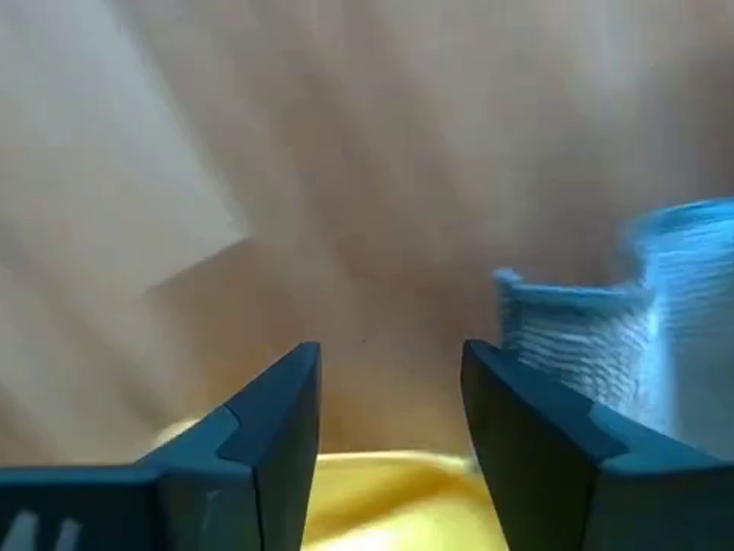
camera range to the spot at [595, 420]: 7cm.
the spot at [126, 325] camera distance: 13cm.
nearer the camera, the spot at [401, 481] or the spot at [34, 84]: The spot at [34, 84].
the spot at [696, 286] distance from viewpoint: 13cm.
